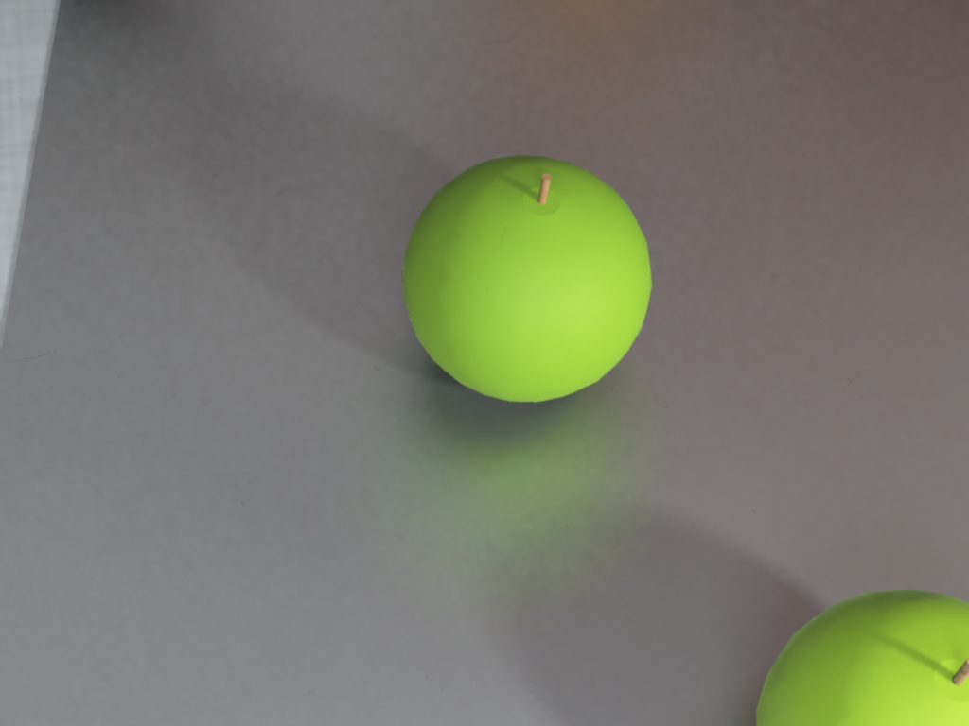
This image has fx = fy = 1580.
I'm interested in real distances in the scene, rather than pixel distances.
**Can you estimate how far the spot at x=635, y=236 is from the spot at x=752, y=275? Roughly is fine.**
around 87 mm

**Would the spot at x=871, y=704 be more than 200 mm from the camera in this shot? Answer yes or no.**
yes

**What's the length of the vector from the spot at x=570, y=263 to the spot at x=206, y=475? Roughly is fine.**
around 124 mm

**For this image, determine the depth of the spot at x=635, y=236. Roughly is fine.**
around 464 mm

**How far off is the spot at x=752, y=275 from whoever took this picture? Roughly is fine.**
around 537 mm

